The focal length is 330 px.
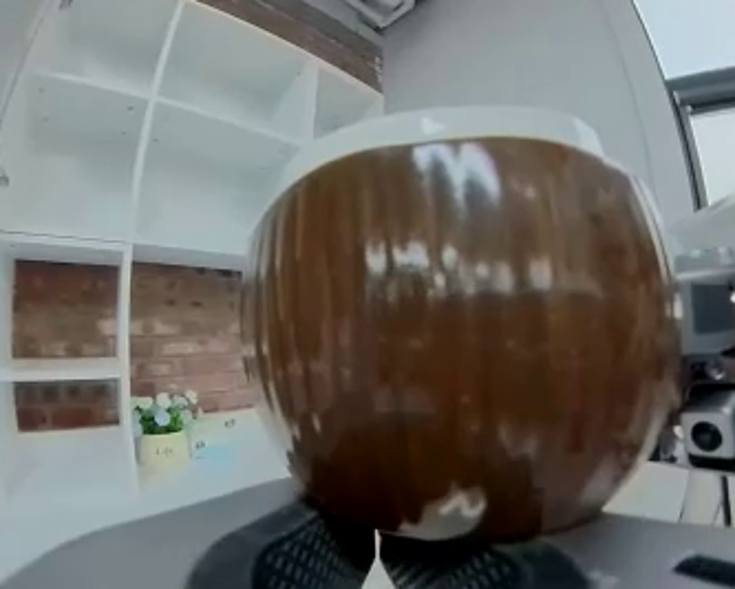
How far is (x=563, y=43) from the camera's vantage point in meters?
0.939

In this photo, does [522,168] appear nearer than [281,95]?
Yes

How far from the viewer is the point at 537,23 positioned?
1.002 meters

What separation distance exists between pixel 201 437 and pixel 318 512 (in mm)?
867

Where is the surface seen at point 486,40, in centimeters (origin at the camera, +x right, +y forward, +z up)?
(49.6, 116.2, 107.0)

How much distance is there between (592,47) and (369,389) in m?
1.418

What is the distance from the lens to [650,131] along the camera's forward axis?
0.760m

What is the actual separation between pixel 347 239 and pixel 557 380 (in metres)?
0.047

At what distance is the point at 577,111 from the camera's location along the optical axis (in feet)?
3.030

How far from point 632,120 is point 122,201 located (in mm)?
1491

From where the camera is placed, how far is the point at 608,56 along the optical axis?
2.728ft

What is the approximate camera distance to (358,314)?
6.2 centimetres

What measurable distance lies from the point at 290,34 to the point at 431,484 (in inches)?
65.81

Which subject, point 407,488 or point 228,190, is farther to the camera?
point 228,190

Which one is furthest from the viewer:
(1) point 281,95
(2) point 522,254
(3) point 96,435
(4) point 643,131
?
(1) point 281,95

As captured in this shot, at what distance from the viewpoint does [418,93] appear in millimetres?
1410

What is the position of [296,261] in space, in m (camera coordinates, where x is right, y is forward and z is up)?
(-0.015, 0.069, 0.007)

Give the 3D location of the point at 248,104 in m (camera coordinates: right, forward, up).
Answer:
(-0.404, 1.012, 0.645)

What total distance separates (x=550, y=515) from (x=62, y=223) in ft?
3.355

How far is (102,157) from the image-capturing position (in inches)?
28.20

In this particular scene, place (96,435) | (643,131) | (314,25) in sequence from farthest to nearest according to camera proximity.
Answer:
(314,25), (643,131), (96,435)

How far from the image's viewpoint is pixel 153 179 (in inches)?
32.08

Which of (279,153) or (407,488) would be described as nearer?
(407,488)
